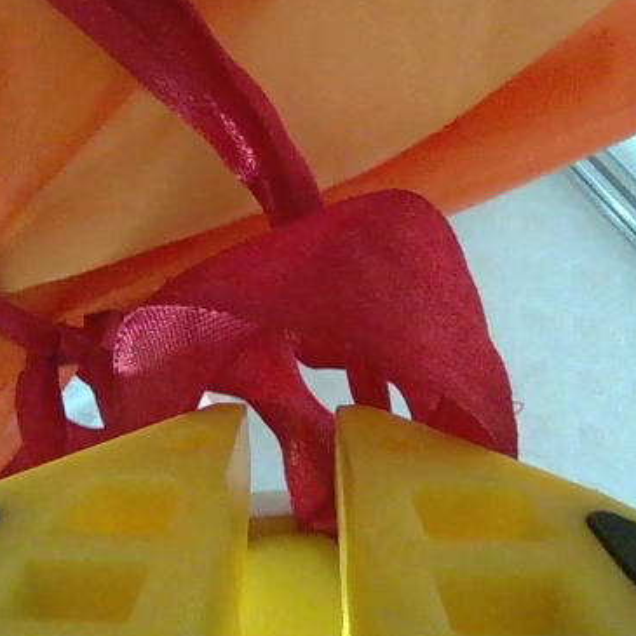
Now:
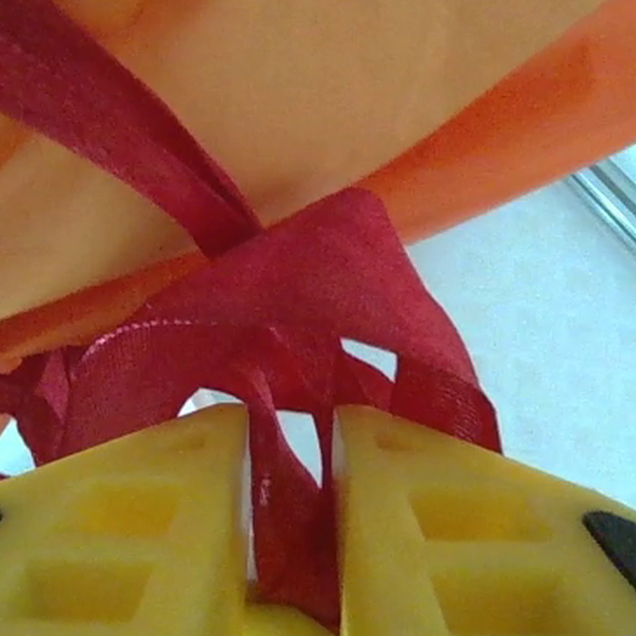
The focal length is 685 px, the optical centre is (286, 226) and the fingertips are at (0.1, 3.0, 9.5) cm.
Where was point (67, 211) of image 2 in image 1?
[150, 173]
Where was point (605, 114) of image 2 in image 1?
[622, 100]
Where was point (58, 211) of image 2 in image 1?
[144, 173]
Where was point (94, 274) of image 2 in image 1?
[172, 232]
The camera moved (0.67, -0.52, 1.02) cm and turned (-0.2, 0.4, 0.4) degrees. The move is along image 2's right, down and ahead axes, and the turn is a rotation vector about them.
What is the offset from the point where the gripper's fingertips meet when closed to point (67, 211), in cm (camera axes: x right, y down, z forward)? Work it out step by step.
In image 1: (150, 173)
Lens distortion: small
With the camera's turn undone = (150, 173) rotated by (0.2, -0.4, -0.4) degrees = (145, 171)
Shift in x = 145 - 67 = 78 px
Pixels from centre = 145 - 286 = -141 px
Depth = (focal length * move right - pixels from centre * move ahead) / shift = (685 * 0.67 - (-141) * 1.02) / 78 = (458.95 - (-143.82)) / 78 = 602.77 / 78 = 7.7 cm
Right of the camera = (x - centre x) * depth / focal length = (67 - 286) * 7.7 / 685 = -2.5 cm
Down from the camera = (y - centre y) * depth / focal length = (211 - 226) * 7.7 / 685 = -0.2 cm
From the fingertips = (right, down, depth) - fingertips = (-2.5, -0.2, 7.7) - (0.1, 3.0, 9.5) = (-2.6, -3.2, -1.8) cm
Between the fingers? no
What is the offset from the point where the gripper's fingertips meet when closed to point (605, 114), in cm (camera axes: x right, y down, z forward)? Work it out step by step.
In image 1: (622, 100)
Lens distortion: small
With the camera's turn undone = (622, 100) rotated by (0.2, -0.4, -0.4) degrees = (615, 96)
Shift in y = 96 - 114 = -18 px
Pixels from centre = 96 - 226 = -130 px
Depth = (focal length * move down - pixels from centre * move ahead) / shift = (685 * (-0.52) - (-130) * 1.02) / (-18) = (-356.2 - (-132.6)) / (-18) = -223.6 / (-18) = 12.4 cm
Right of the camera = (x - centre x) * depth / focal length = (605 - 286) * 12.4 / 685 = 5.8 cm
Down from the camera = (y - centre y) * depth / focal length = (114 - 226) * 12.4 / 685 = -2.0 cm
From the fingertips = (right, down, depth) - fingertips = (5.8, -2.0, 12.4) - (0.1, 3.0, 9.5) = (5.7, -5.0, 2.9) cm
Between the fingers? no
